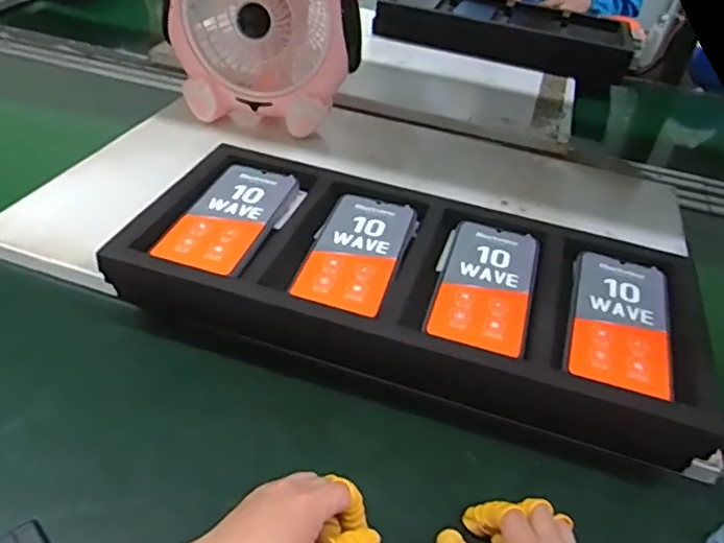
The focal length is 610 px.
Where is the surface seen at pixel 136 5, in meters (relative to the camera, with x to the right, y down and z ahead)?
(-0.525, -0.617, 1.417)

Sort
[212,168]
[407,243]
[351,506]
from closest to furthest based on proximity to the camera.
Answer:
1. [351,506]
2. [407,243]
3. [212,168]

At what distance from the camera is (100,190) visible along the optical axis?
2.246 feet

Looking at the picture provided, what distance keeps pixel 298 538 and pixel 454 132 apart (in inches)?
26.40

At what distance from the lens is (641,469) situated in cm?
46.2

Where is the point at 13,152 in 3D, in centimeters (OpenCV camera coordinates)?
(-53.6, -18.2, 93.7)

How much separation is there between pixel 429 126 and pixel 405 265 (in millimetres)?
436

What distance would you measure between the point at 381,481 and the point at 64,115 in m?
0.814

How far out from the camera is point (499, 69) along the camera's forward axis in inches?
43.15

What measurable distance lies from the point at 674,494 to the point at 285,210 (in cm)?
40.3

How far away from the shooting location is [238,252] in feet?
1.736

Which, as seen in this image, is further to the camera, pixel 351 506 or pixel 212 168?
pixel 212 168

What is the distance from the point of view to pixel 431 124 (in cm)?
91.3

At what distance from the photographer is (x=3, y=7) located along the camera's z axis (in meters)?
1.156

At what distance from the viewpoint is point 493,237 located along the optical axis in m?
0.577

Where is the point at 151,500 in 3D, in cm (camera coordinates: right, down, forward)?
(-14.5, 15.8, 42.1)

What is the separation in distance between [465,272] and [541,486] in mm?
185

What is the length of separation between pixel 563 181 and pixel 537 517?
492 millimetres

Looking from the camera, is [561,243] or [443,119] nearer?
[561,243]

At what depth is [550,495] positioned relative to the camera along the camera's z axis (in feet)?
1.441

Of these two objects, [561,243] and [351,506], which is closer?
[351,506]

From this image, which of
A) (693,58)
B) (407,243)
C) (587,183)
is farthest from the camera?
(693,58)

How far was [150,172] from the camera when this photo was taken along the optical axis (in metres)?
0.720
